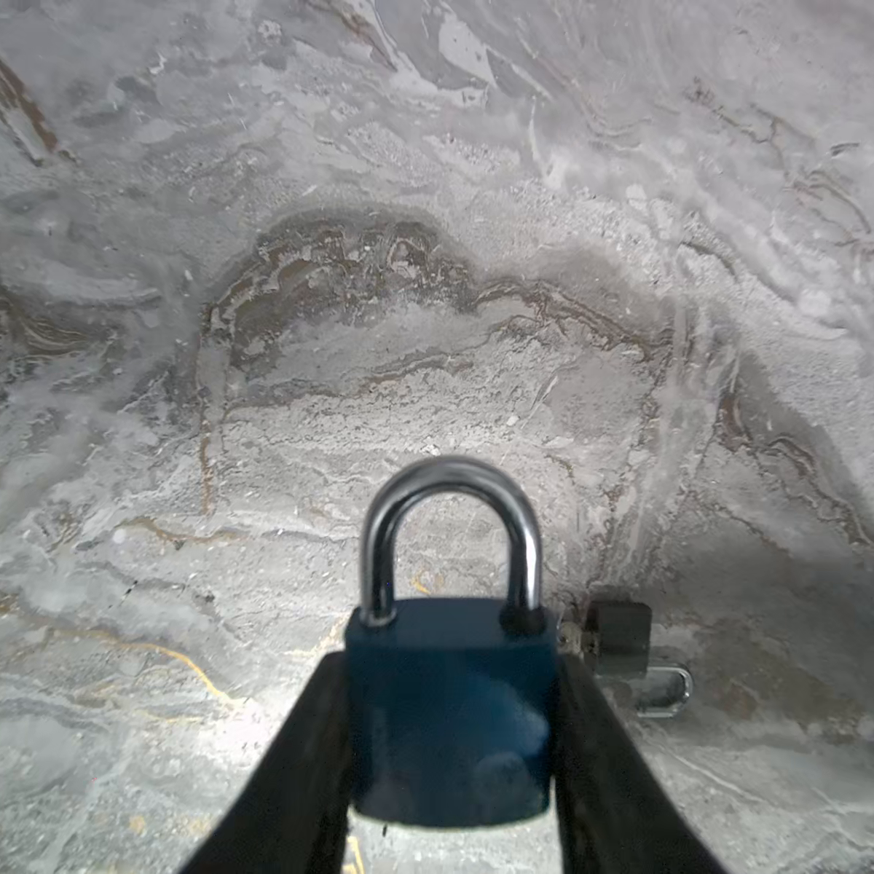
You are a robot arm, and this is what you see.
Q1. A caption banner slides in from one edge of the photo. From which edge, bottom or top, must it come to cover the steel shackle before the padlock?
A1. Top.

Q2. In standard image coordinates, where y grows downward, which of the padlock or the steel shackle has the larger y value?
A2. The padlock.

